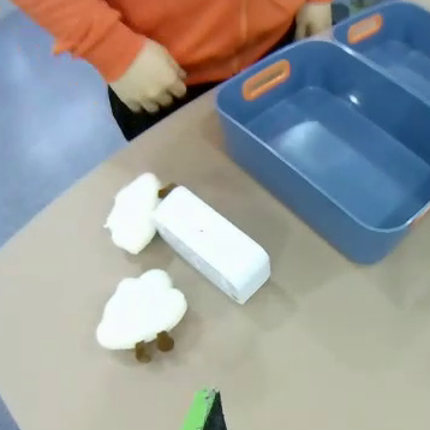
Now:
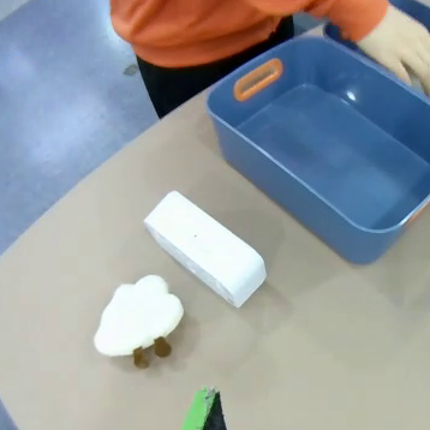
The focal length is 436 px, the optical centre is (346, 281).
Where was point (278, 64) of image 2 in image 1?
[285, 65]
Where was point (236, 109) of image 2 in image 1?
[243, 108]
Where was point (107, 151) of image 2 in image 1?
[107, 151]
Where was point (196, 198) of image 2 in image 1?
[201, 195]
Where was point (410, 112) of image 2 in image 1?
[415, 116]
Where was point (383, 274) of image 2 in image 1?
[386, 274]
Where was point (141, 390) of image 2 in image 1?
[141, 385]
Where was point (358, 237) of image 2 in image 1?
[364, 236]
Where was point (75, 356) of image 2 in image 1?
[75, 348]
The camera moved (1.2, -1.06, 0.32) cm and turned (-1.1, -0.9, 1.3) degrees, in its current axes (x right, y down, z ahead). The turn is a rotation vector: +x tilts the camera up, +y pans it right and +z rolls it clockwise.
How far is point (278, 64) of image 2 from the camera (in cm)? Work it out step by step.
Same point in image 1: (285, 65)
Lens distortion: too large to triangulate
Depth ≈ 52.7 cm
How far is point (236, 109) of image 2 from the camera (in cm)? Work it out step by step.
Same point in image 1: (243, 108)
Lens distortion: too large to triangulate
Depth ≈ 52.5 cm
